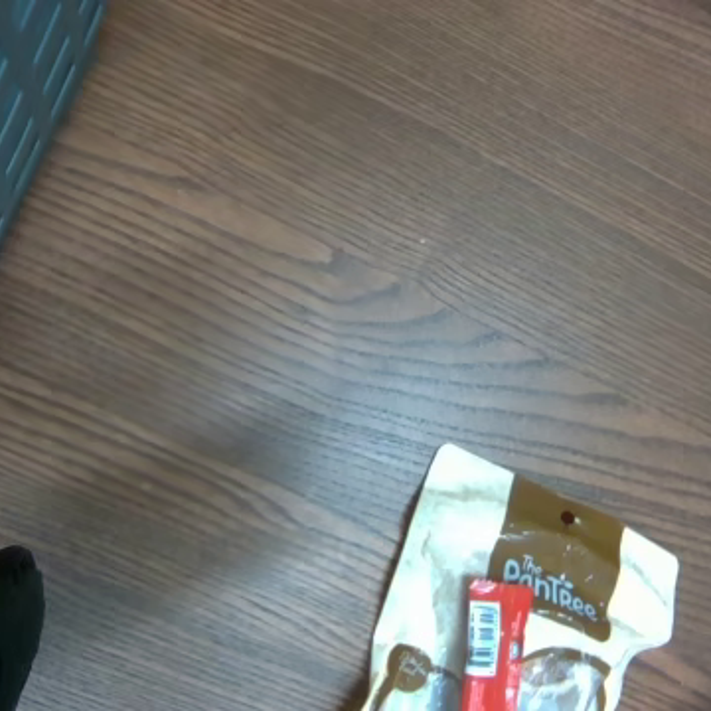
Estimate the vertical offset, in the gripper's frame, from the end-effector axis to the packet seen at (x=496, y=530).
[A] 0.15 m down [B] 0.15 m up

[A]

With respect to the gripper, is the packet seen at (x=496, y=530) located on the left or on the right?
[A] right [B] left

[A]

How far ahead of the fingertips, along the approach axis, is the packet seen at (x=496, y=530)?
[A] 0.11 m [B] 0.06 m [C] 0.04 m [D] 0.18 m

[D]

